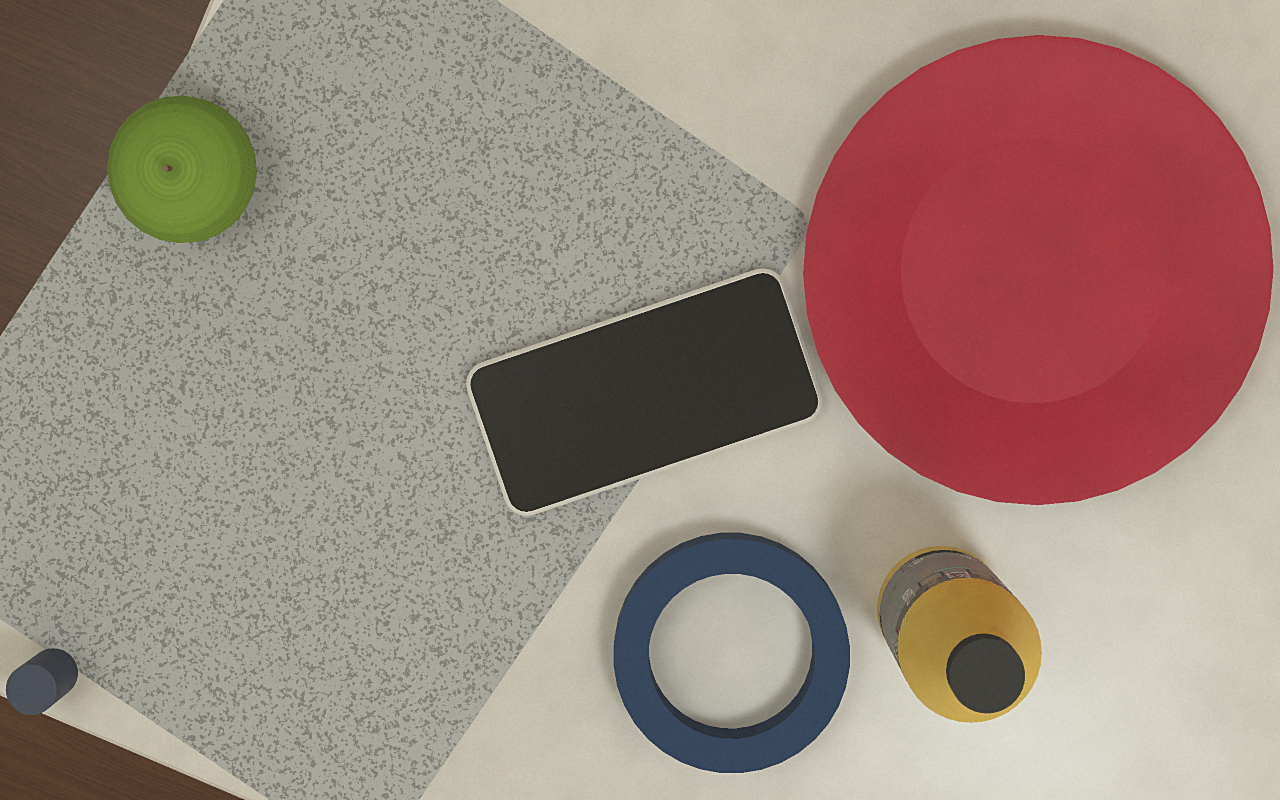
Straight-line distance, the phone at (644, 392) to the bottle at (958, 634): 8.3 inches.
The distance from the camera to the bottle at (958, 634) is 41.7 inches.
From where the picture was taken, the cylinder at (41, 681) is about 46.1 inches away.
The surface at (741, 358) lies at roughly 47.0 inches from the camera.
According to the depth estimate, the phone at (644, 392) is 47.0 inches from the camera.
